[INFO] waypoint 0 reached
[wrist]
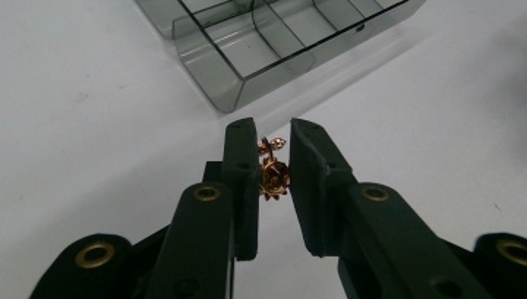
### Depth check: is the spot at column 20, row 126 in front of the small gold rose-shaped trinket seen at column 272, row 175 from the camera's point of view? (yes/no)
no

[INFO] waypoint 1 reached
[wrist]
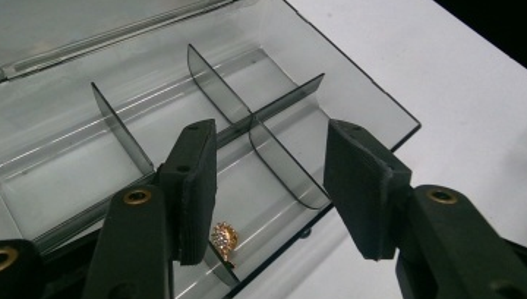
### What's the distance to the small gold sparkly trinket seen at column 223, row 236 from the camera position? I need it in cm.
14.7 cm

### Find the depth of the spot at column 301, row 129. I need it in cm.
20.3 cm

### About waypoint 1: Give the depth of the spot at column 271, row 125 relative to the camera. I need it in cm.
19.9 cm

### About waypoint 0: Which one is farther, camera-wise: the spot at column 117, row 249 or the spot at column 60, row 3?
the spot at column 60, row 3

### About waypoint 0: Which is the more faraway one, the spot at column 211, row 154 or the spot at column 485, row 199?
the spot at column 485, row 199

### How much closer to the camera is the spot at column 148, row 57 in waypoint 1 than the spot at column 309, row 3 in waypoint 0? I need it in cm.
6.9 cm

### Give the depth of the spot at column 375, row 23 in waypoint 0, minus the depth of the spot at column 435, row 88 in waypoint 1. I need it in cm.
-5.5 cm

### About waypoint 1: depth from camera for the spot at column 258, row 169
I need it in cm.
18.0 cm

